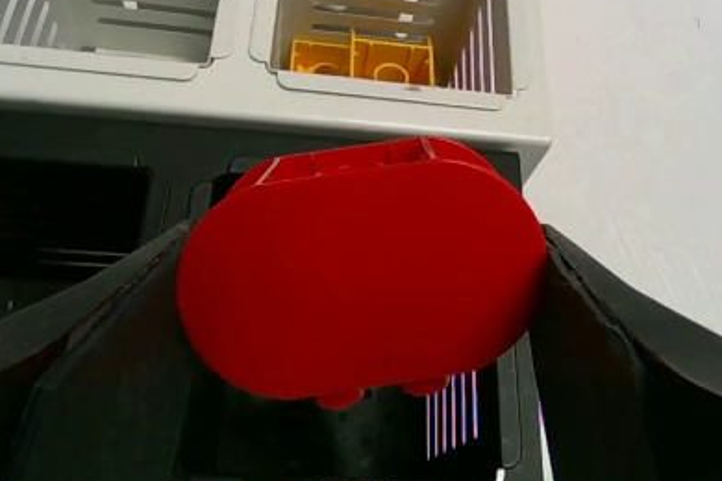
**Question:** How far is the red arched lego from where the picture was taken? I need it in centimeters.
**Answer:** about 12.1 cm

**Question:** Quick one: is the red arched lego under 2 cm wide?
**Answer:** no

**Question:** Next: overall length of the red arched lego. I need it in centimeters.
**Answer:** about 6.3 cm

